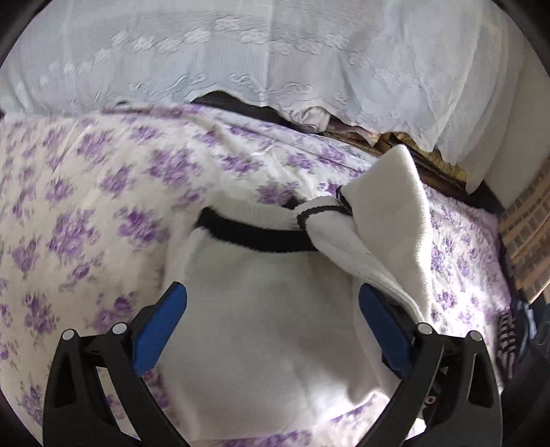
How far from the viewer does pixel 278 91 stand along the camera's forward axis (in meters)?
0.38

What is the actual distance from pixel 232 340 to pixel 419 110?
22.33 inches

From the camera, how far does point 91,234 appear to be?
161 mm

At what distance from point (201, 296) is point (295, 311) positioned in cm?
8.2

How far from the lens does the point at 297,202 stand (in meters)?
0.27

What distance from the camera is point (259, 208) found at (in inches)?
8.87

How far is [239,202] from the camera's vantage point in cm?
22.2

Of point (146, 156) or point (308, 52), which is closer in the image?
point (146, 156)

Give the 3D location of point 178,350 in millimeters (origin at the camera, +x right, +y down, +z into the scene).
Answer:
(-75, 99, 134)

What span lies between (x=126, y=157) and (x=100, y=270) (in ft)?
0.53

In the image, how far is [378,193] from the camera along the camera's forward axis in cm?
11.7

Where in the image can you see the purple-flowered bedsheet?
(86, 213)

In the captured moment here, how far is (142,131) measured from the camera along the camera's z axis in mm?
260

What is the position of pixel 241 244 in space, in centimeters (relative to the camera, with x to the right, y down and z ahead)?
(-3.0, 1.8, 20.1)

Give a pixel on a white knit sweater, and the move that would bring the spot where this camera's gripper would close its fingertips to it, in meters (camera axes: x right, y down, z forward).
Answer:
[268, 275], offset (-0.003, 0.011, 0.061)

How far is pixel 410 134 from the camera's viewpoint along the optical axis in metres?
0.40

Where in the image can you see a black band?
(254, 237)

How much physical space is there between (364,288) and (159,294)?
167mm

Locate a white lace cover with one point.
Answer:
[275,52]

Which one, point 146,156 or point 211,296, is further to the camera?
point 146,156

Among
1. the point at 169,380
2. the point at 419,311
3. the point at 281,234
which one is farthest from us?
the point at 281,234
